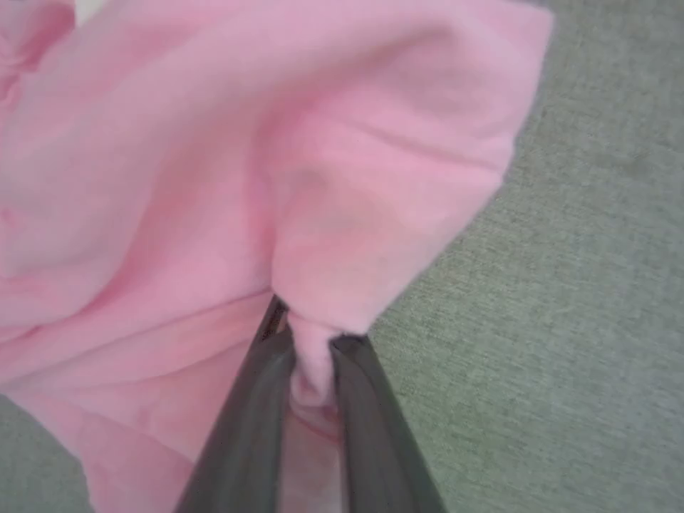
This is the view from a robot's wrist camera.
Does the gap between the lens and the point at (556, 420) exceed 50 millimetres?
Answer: yes
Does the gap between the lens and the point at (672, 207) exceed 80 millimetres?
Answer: yes
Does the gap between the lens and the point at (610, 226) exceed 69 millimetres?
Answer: yes
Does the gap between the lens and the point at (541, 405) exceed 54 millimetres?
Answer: yes
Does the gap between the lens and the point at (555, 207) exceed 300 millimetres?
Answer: no
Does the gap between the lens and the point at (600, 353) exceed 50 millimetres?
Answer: yes
